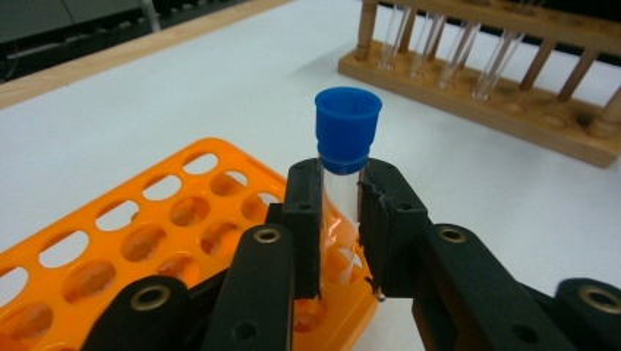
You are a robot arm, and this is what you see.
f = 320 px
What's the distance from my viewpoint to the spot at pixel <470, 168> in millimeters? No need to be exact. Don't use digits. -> Two hundred thirty-five millimetres.
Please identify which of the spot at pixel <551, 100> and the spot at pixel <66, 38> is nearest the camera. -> The spot at pixel <551, 100>.
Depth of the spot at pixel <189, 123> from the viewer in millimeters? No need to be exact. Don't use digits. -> Two hundred sixty-seven millimetres.
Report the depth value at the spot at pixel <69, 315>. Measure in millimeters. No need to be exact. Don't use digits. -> One hundred ten millimetres.
